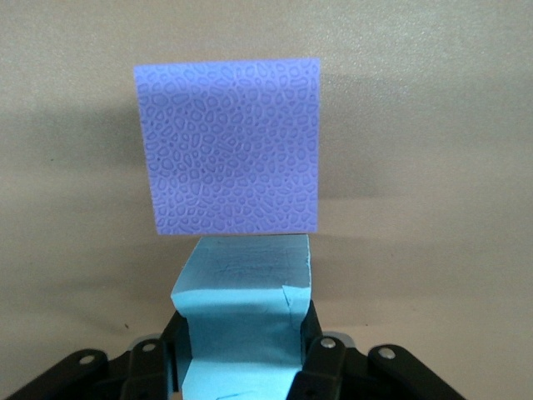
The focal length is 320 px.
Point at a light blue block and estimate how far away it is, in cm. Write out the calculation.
Location: (241, 292)
Opposite edges: (185, 317), (304, 317)
Size in the image = 304 - 185 = 119 px
Physical size ~ 5.0 cm
Depth = focal length * physical size / size in the image = 320 * 5.0 / 119 = 13.4 cm
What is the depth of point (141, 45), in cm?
15.7
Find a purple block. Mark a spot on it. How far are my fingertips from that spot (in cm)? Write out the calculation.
Where the fingertips would meet: at (247, 318), depth ~ 16.4 cm
Purple block: at (230, 128), depth ~ 10.6 cm
Forward = object depth - fingertip depth = 10.6 - 16.4 = -5.8 cm
Right of the fingertips ~ -0.2 cm
Down from the fingertips ~ -8.4 cm
Straight-line distance = sqrt(forward**2 + right**2 + down**2) = sqrt((-5.8)**2 + (-0.2)**2 + (-8.4)**2) = 10.2 cm
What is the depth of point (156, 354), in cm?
11.1
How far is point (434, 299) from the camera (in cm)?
19.7
